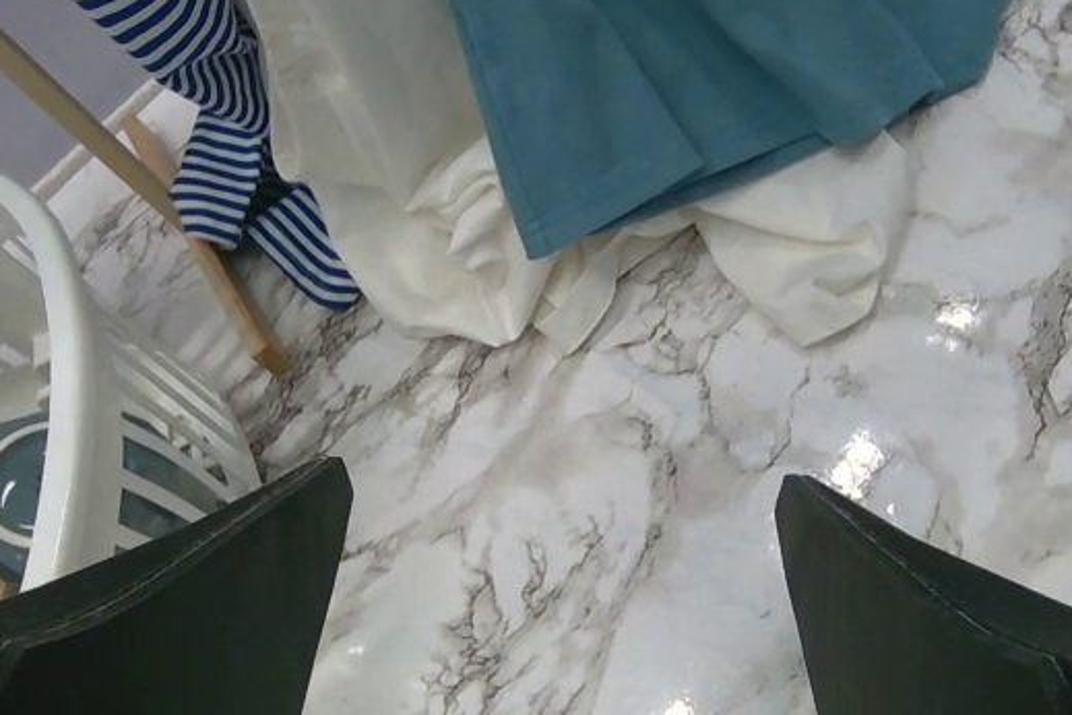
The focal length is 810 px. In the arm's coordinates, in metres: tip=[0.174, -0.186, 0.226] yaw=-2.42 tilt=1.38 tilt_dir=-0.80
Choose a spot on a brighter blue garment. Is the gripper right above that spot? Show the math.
Brighter blue garment: at (672, 44)
Where the gripper would land: (708, 680)
Gap right in the image ≈ 0.018 m, after correcting for the viewing angle (in raw pixels, the point is left of the landing spot)
Gap up in the image ≈ 0.253 m
Image right, in the arm's axes = (cos(yaw), sin(yaw)) = (cos(-2.42), sin(-2.42)) = (-0.751, -0.661)
Image up, in the arm's axes = (-sin(yaw), cos(yaw)) = (0.661, -0.751)
Move = gap right × image right + gap up × image up = 0.018 × (-0.751, -0.661) + 0.253 × (0.661, -0.751) = (0.154, -0.202) m
Goal = tip + move = (0.174, -0.186) + (0.154, -0.202) = (0.328, -0.388) m
Length of the move = √(0.154² + (-0.202)²) = 0.254 m
Lined up (within 0.02 m)? 0.254 ≥ 0.02, so no
